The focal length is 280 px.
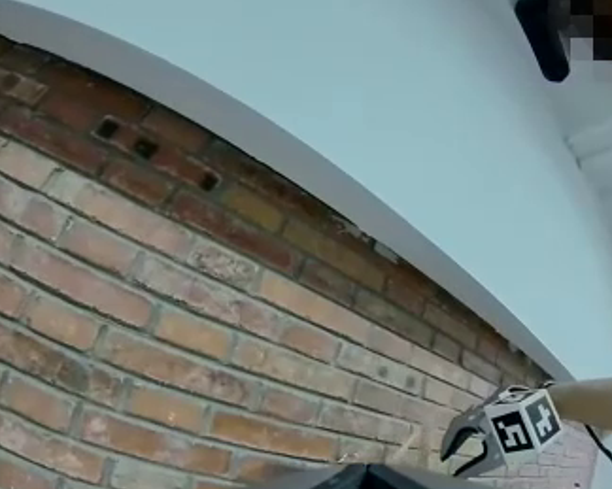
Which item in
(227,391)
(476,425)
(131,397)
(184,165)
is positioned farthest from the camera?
(184,165)

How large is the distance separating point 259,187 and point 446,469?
782 millimetres

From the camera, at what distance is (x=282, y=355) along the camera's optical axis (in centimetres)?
45.3

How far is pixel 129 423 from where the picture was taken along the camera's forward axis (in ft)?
1.08

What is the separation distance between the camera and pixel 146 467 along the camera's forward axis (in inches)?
12.30

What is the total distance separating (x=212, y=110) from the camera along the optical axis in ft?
1.40

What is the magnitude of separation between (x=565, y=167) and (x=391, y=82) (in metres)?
1.23

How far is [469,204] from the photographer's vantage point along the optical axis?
1.863 feet

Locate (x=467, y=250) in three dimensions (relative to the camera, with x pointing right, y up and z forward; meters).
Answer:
(0.321, 0.002, 0.524)

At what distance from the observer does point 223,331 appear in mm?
429

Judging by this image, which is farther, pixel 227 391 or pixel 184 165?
pixel 184 165

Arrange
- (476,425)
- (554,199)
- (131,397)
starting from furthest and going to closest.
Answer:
(554,199)
(131,397)
(476,425)

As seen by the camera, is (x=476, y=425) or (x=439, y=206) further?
(x=439, y=206)

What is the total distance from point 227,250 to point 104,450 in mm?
351

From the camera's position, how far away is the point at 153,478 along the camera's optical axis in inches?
12.18

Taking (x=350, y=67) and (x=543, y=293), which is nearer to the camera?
(x=350, y=67)

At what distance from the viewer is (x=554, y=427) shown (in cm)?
21.2

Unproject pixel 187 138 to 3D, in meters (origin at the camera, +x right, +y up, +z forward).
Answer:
(-0.202, 0.186, 0.500)

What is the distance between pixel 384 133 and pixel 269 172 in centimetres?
21.5

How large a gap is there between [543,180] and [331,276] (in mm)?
941

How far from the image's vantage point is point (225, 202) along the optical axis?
0.49 m

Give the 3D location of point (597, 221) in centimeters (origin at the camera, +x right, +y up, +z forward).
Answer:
(184.8, 29.1, 133.4)

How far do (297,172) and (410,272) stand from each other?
338 millimetres
